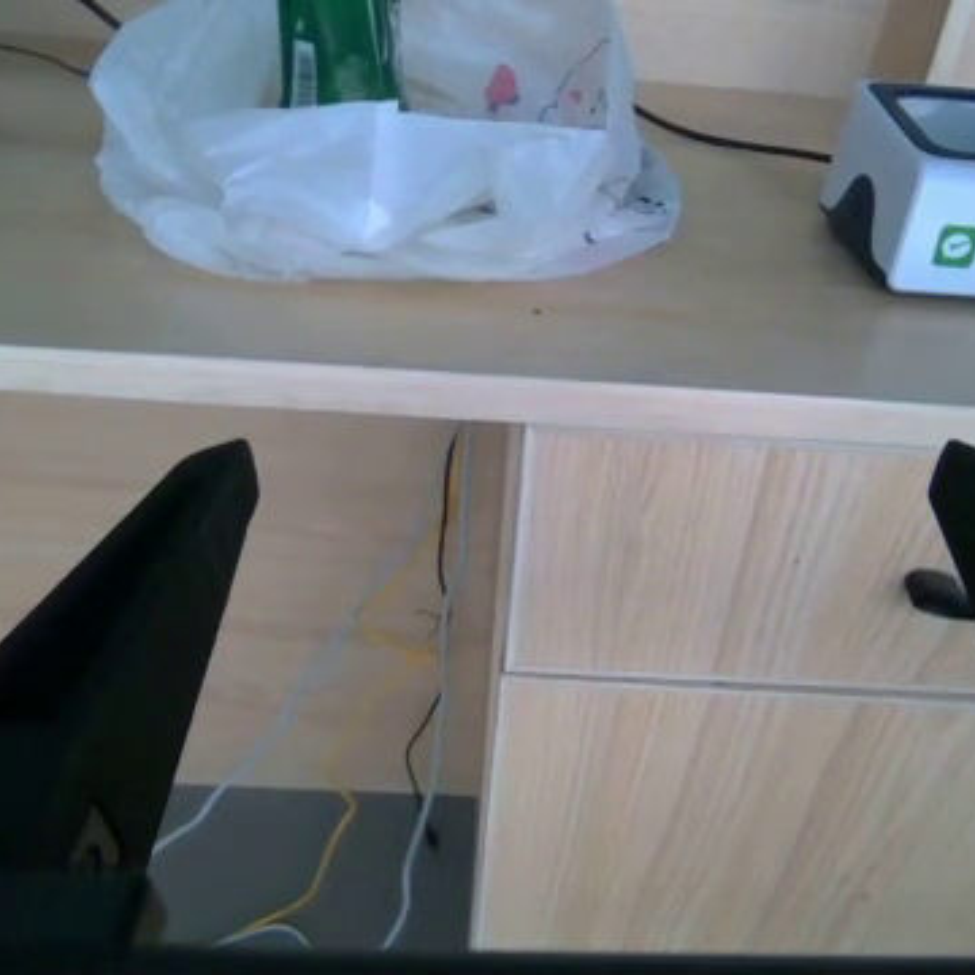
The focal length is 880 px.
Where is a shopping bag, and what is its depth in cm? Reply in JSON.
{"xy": [388, 163], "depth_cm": 26.2}
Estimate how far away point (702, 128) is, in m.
0.587
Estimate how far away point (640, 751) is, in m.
0.424
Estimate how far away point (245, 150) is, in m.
0.261
